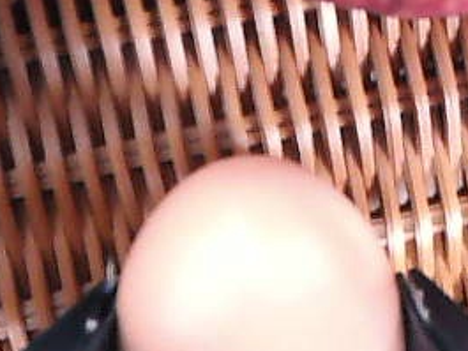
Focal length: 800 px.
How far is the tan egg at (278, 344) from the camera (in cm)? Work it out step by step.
Physical size ≈ 3.8 cm
Edges: (120, 344), (403, 344)
Size in the image = 403 - 120 = 283 px
Distance = focal length * physical size / size in the image = 800 * 3.8 / 283 = 10.7 cm
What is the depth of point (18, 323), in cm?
14.1
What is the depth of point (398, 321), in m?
0.112
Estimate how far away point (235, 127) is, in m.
0.138
